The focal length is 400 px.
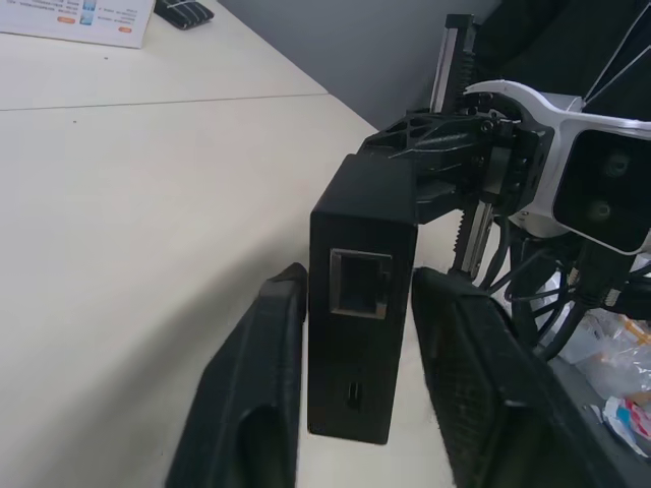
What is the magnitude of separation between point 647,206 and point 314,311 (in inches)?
4.69

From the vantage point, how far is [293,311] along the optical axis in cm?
7.9

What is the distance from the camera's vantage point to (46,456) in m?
0.143

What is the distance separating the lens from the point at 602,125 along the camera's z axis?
5.75 inches

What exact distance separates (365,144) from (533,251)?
160 millimetres

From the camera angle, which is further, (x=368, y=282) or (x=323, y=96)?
(x=323, y=96)

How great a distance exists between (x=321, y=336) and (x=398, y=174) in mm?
48

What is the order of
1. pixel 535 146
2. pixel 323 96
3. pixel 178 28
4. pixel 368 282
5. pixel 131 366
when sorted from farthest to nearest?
1. pixel 323 96
2. pixel 178 28
3. pixel 131 366
4. pixel 535 146
5. pixel 368 282

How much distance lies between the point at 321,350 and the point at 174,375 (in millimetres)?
119

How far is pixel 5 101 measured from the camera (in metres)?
0.253

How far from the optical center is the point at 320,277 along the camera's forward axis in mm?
90

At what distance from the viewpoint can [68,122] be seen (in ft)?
0.891

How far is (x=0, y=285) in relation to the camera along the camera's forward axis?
0.570 ft

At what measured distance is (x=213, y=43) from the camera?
1.719 ft

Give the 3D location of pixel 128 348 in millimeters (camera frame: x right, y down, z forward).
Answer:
(-91, 48, 185)

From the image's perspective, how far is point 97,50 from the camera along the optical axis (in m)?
0.355

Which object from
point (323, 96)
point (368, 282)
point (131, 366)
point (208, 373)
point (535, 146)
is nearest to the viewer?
point (208, 373)

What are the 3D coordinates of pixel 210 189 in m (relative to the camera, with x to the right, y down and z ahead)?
(-0.087, -0.042, 0.301)

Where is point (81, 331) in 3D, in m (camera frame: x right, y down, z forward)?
(-0.110, 0.039, 0.179)

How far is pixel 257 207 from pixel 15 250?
163 mm

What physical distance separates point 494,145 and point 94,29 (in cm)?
36.6

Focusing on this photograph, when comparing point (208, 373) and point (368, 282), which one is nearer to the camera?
point (208, 373)

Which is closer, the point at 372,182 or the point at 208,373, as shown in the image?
the point at 208,373
